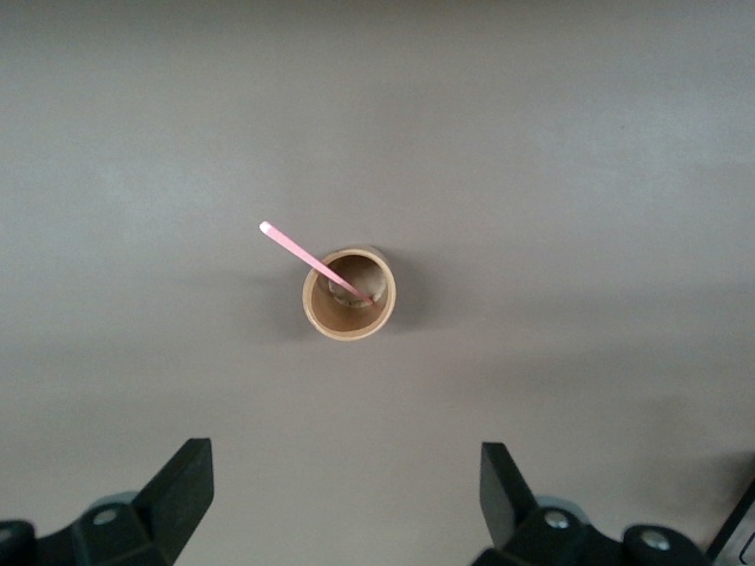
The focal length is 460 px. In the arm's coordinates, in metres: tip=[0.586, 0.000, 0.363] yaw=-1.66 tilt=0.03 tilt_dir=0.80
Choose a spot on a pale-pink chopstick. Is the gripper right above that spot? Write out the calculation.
Pale-pink chopstick: at (310, 260)
Where the gripper would land: (371, 324)
Gap right in the image ~ -0.047 m
Gap up in the image ~ 0.059 m
Image right, in the arm's axes = (cos(yaw), sin(yaw)) = (cos(-1.66), sin(-1.66)) = (-0.089, -0.996)
Image up, in the arm's axes = (-sin(yaw), cos(yaw)) = (0.996, -0.089)
Move = gap right * image right + gap up * image up = -0.047 * (-0.089, -0.996) + 0.059 * (0.996, -0.089) = (0.063, 0.042) m
Goal = tip + move = (0.586, 0.000) + (0.063, 0.042) = (0.649, 0.042) m
Length of the move = sqrt(0.063**2 + 0.042**2) = 0.076 m
Lined up (within 0.02 m)? 0.076 >= 0.02, so no
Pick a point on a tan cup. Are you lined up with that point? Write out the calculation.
Tan cup: at (336, 313)
Where the gripper would land: (371, 324)
Gap right in the image ~ -0.036 m
Gap up in the image ~ 0.001 m
Image right, in the arm's axes = (cos(yaw), sin(yaw)) = (cos(-1.66), sin(-1.66)) = (-0.089, -0.996)
Image up, in the arm's axes = (-sin(yaw), cos(yaw)) = (0.996, -0.089)
Move = gap right * image right + gap up * image up = -0.036 * (-0.089, -0.996) + 0.001 * (0.996, -0.089) = (0.004, 0.036) m
Goal = tip + move = (0.586, 0.000) + (0.004, 0.036) = (0.590, 0.036) m
Length of the move = sqrt(0.004**2 + 0.036**2) = 0.036 m
Lined up (within 0.02 m)? 0.036 >= 0.02, so no
